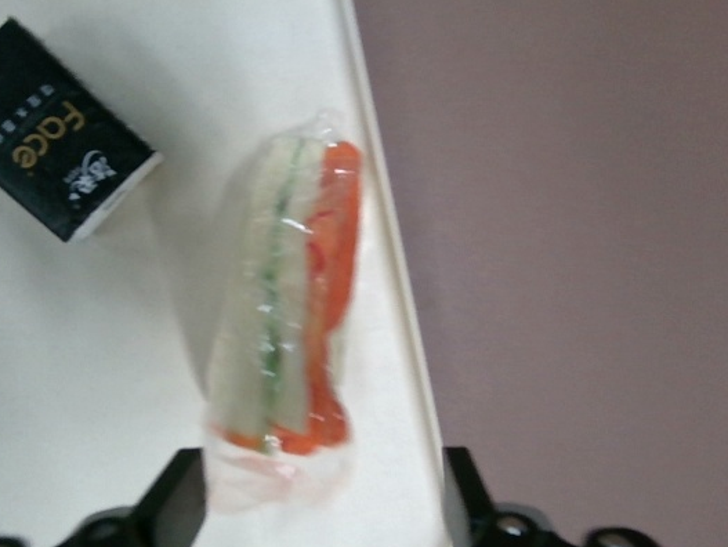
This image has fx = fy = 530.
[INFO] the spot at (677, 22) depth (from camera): 0.289 meters
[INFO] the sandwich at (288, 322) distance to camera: 0.200 meters
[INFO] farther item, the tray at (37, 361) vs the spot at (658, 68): the spot at (658, 68)
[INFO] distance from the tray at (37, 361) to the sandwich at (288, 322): 0.138 meters
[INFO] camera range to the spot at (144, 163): 0.224 meters
